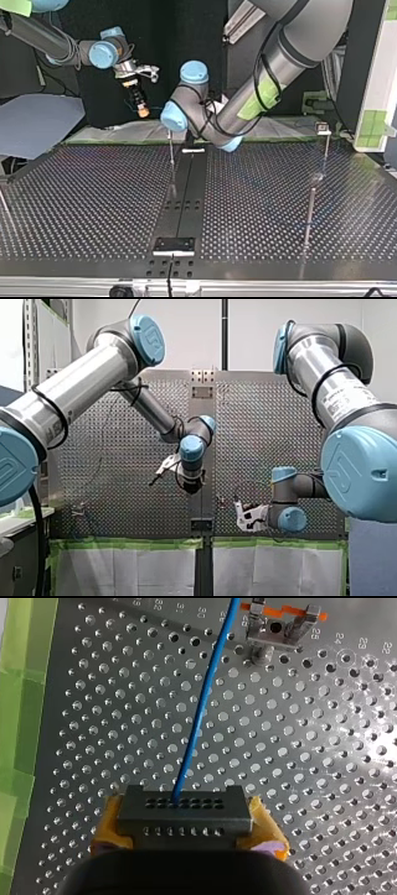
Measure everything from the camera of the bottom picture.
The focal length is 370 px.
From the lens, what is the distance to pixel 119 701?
35.3 cm

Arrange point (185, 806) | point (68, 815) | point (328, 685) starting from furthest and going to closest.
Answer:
point (68, 815)
point (328, 685)
point (185, 806)

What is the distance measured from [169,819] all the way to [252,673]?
24.8 centimetres

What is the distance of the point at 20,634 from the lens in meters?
0.354

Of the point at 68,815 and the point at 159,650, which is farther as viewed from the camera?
the point at 68,815

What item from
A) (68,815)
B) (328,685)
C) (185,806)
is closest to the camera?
(185,806)

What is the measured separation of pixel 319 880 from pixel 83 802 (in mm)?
240

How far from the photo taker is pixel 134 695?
0.351 m

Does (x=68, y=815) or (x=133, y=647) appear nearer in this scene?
(x=133, y=647)

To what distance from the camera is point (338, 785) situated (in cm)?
34.4

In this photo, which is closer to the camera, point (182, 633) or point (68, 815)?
point (182, 633)

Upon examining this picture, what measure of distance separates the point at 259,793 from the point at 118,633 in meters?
0.198

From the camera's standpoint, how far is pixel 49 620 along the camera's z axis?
13.78 inches

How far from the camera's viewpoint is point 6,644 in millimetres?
357

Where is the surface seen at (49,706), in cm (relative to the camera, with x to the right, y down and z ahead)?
(-14.6, -3.9, 36.0)

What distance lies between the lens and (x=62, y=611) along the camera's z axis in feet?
1.141

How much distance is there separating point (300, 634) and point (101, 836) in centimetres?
15.0

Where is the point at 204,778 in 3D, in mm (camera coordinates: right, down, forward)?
(5, 30, 355)

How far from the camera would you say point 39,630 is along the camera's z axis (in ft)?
1.155

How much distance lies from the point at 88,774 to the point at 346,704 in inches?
9.76

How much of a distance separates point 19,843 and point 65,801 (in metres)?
0.071

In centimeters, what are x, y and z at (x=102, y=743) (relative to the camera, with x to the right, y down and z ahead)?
(-9.4, -0.3, 36.3)

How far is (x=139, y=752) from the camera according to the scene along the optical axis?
1.181ft
